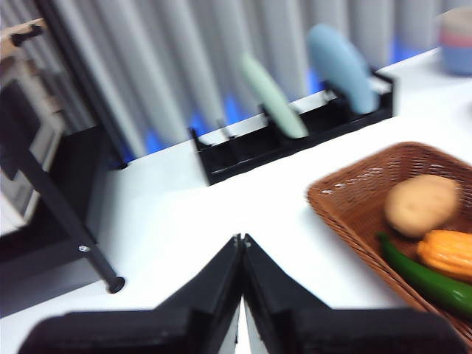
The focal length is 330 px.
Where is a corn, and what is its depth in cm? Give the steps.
Position in the image: (449, 253)
Edge pixels: (444, 230), (444, 273)
Span in pixels = 273 - 230 = 43 px
True span: about 4.6 cm
Distance = focal length * true span / span in pixels = 330 * 4.6 / 43 = 35.3 cm
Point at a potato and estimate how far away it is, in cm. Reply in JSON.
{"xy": [420, 204], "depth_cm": 40.6}
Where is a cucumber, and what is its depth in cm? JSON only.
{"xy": [424, 276], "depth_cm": 35.0}
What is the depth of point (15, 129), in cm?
35.6
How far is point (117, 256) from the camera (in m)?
0.557
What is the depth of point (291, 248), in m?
0.481
